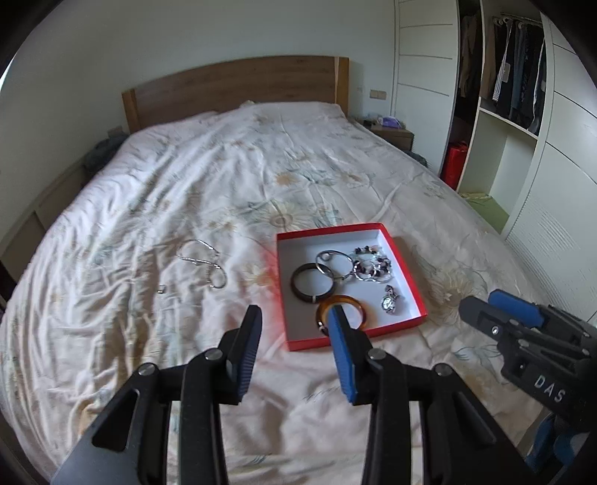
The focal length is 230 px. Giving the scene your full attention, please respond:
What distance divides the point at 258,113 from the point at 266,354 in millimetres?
1348

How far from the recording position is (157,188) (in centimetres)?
65.4

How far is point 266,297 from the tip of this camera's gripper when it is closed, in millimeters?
234

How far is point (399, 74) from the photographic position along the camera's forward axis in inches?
56.66

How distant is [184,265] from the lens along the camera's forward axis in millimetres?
407

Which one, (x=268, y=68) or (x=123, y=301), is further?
(x=268, y=68)

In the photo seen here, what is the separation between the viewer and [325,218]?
1.610 feet

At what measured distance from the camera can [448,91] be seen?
1010 millimetres

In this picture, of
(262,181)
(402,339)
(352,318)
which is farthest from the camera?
(262,181)

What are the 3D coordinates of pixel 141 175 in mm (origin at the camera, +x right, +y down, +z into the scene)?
(-640, -315, 757)

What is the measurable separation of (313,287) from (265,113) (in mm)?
1254

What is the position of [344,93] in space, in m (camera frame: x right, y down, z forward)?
(0.401, -1.300, 1.532)

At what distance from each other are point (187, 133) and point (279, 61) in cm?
92.2

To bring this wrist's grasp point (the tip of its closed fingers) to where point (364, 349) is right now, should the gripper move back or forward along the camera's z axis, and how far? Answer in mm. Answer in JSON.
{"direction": "back", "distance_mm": 44}

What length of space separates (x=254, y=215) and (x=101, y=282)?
38.2 cm

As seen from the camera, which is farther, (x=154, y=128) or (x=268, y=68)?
(x=268, y=68)

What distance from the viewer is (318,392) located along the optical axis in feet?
0.818

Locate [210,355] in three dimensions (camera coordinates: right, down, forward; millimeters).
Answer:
(-33, 40, 78)

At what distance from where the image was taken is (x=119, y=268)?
0.384 metres

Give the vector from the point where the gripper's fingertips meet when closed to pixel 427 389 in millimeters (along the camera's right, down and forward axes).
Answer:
(49, 16, -68)

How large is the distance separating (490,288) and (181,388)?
0.497 m

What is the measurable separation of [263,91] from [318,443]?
1935 mm

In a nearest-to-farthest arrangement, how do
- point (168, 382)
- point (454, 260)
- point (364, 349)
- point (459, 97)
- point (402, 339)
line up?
1. point (168, 382)
2. point (364, 349)
3. point (402, 339)
4. point (454, 260)
5. point (459, 97)

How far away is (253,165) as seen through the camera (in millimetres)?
724

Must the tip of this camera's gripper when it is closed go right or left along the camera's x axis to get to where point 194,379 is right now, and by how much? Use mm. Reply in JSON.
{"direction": "left", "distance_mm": 34}

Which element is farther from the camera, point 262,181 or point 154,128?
point 154,128

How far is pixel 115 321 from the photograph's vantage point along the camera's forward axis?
0.955 feet
